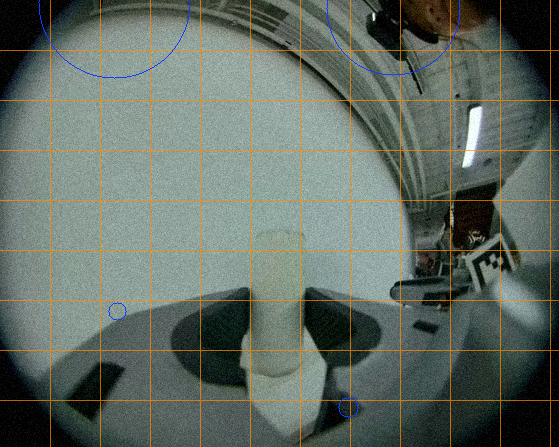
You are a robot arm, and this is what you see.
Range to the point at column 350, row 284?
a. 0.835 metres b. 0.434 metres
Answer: b.
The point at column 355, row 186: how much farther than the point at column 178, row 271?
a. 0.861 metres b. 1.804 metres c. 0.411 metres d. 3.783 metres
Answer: c.
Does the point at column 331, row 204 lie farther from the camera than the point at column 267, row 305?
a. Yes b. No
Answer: a.
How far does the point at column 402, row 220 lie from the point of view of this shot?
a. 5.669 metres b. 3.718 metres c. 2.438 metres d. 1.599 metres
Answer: d.
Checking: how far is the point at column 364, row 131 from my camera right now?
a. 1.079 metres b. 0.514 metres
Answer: a.
